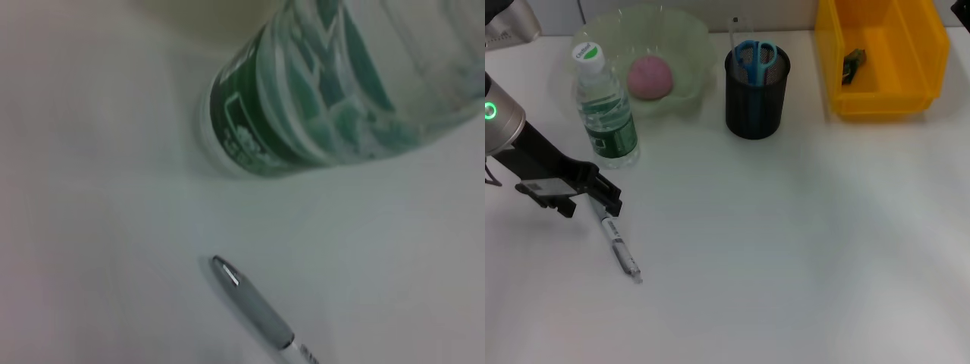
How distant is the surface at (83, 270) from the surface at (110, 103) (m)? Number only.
0.077
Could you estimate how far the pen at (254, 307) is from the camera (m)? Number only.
0.222
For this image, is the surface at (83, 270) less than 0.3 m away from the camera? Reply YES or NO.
YES
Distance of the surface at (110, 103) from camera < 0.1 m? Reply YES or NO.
NO
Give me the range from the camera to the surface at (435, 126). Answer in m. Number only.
0.115
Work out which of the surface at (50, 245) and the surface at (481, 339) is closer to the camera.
surface at (50, 245)
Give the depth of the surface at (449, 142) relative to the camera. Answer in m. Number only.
0.276
